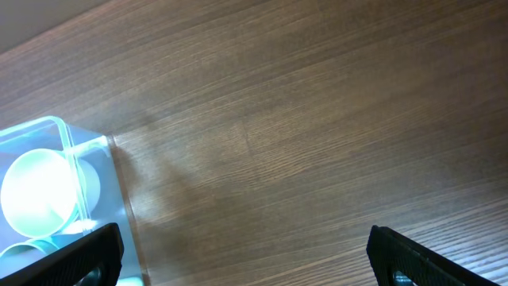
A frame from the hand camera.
Do I correct left or right to get aligned with the container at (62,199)? Answer: left
Along the approach vector, what's the offset from the TCP to the container in millimetres? Just the number. Answer: 244
